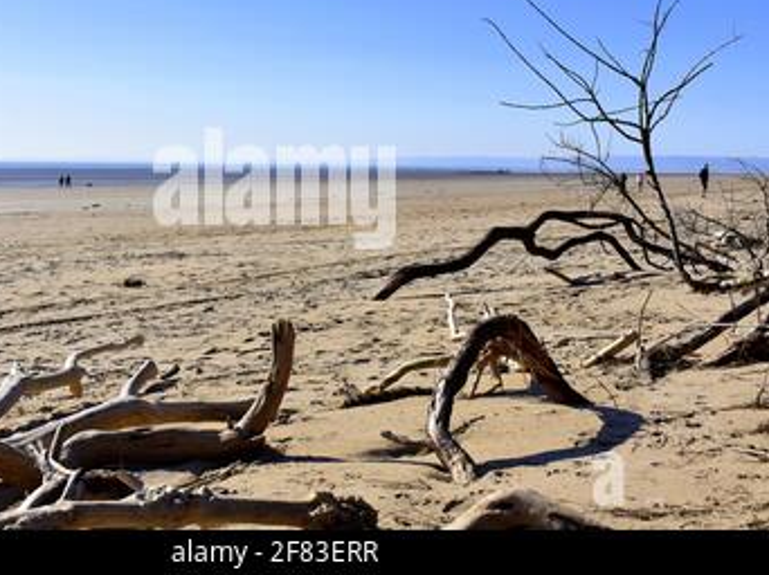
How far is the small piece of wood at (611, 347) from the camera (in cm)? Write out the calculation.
Endpoints: (584, 367), (639, 330)
Real span ≈ 42.7 cm
Apparent span = √((639 - 584)² + (367 - 330)²) = 66 px
Focal length ≈ 910 px
Depth = focal length · real span / apparent span = 910 · 42.7 / 66 = 588.7 cm
